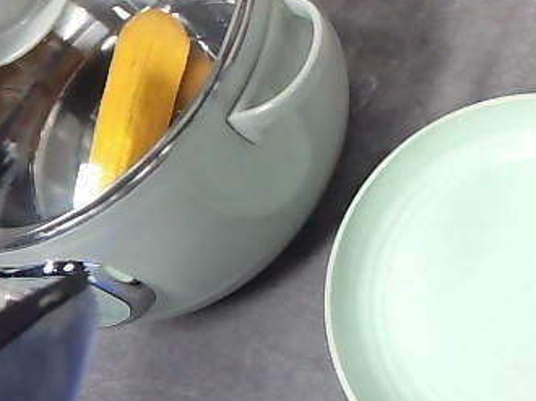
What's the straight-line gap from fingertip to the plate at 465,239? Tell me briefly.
Right now, the plate is 26.7cm from the gripper tips.
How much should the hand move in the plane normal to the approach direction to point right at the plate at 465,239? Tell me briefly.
Move the gripper 6.9cm right and 11.5cm down.
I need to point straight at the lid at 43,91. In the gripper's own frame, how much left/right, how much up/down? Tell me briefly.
Move the gripper 18.6cm left and 6.4cm down.
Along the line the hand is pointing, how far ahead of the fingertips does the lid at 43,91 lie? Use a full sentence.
The approach-axis offset between the TCP and the lid at 43,91 is 33.4cm.
